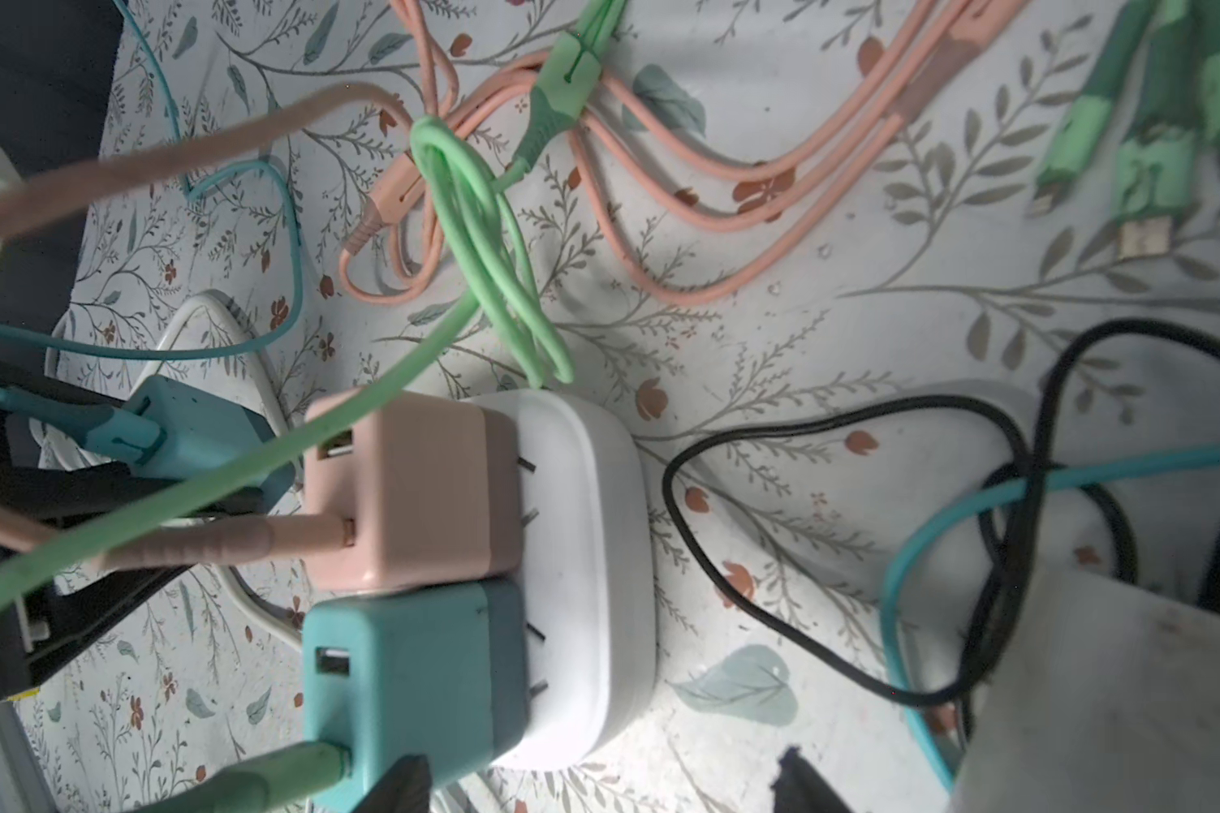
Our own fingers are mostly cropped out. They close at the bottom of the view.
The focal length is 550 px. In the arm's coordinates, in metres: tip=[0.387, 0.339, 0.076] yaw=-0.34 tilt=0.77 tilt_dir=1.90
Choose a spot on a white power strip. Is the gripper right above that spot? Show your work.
White power strip: pixel (584, 576)
Spot straight below the gripper: (717, 693)
Gap right in the image ~ -0.024 m
Gap up in the image ~ 0.031 m
Image right, in the arm's axes = (cos(yaw), sin(yaw)) = (cos(-0.34), sin(-0.34)) = (0.943, -0.333)
Image up, in the arm's axes = (-sin(yaw), cos(yaw)) = (0.333, 0.943)
Move = gap right * image right + gap up * image up = -0.024 * (0.943, -0.333) + 0.031 * (0.333, 0.943) = (-0.012, 0.037) m
New position = tip + move = (0.387, 0.339) + (-0.012, 0.037) = (0.375, 0.376) m
Distance to move = sqrt((-0.012)**2 + 0.037**2) = 0.039 m
Lined up (within 0.02 m)? 0.039 >= 0.02, so no
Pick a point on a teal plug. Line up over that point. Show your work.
Teal plug: pixel (416, 660)
Spot straight below the gripper: (717, 693)
Gap right in the image ~ -0.042 m
Gap up in the image ~ 0.016 m
Image right, in the arm's axes = (cos(yaw), sin(yaw)) = (cos(-0.34), sin(-0.34)) = (0.943, -0.333)
Image up, in the arm's axes = (-sin(yaw), cos(yaw)) = (0.333, 0.943)
Move = gap right * image right + gap up * image up = -0.042 * (0.943, -0.333) + 0.016 * (0.333, 0.943) = (-0.034, 0.029) m
New position = tip + move = (0.387, 0.339) + (-0.034, 0.029) = (0.353, 0.368) m
Distance to move = sqrt((-0.034)**2 + 0.029**2) = 0.045 m
Already lined up (within 0.02 m)? 0.045 >= 0.02, so no
